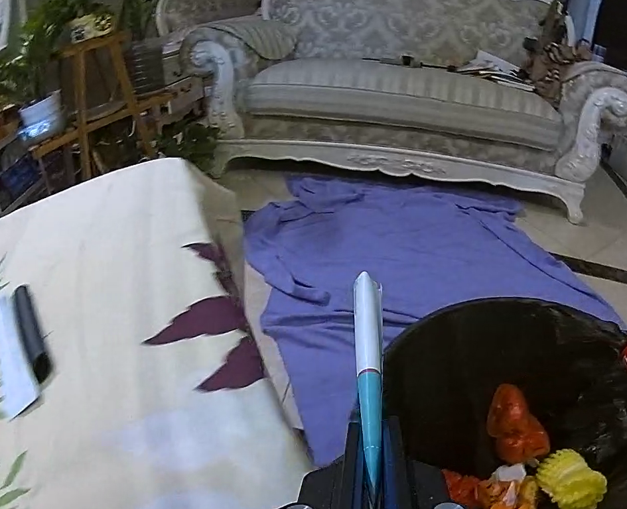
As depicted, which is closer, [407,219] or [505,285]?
[505,285]

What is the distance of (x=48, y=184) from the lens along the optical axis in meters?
1.39

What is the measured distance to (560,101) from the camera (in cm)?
131.8

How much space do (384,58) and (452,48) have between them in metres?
0.34

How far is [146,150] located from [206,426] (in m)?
1.43

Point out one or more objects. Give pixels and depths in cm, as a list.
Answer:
- thin teal-and-white packet (368, 367): 12.1 cm
- tablecloth (114, 261): 24.5 cm

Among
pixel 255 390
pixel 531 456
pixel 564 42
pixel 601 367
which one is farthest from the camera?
pixel 564 42

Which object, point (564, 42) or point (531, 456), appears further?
point (564, 42)

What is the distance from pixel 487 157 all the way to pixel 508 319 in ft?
4.43

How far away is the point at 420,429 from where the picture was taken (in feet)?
1.00

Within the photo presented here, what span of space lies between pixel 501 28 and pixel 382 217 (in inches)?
49.11

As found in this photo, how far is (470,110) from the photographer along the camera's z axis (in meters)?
1.36

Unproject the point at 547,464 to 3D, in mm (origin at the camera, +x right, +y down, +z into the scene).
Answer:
(209, 183, 286)

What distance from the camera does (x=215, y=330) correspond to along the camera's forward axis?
19.0 centimetres

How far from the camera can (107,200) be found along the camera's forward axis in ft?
1.05

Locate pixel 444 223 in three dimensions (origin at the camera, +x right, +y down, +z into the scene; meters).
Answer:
(0.463, -0.123, 1.415)

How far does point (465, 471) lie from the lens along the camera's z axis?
1.009 feet

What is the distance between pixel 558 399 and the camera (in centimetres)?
30.1
